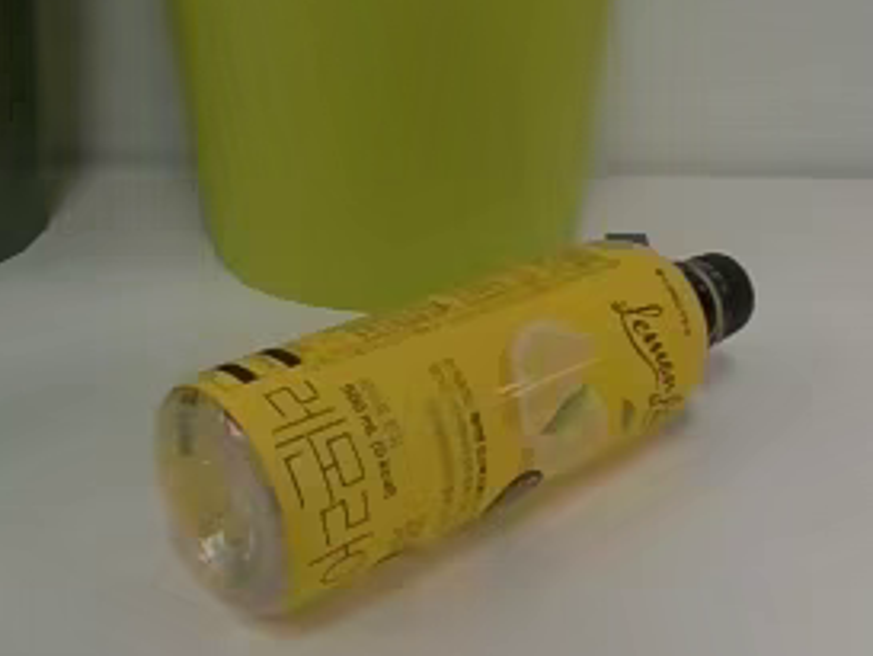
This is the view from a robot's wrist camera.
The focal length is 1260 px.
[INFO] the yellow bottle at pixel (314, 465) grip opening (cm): 6
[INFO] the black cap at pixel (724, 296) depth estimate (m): 0.42
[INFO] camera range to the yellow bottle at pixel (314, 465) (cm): 29
